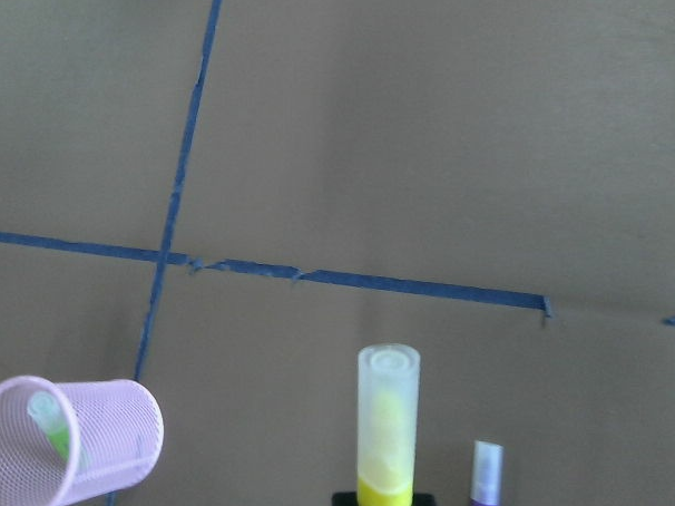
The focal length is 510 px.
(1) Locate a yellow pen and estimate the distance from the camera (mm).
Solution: (387,426), 147 mm
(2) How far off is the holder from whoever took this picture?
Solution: ~312 mm
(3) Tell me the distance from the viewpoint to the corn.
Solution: corn not found
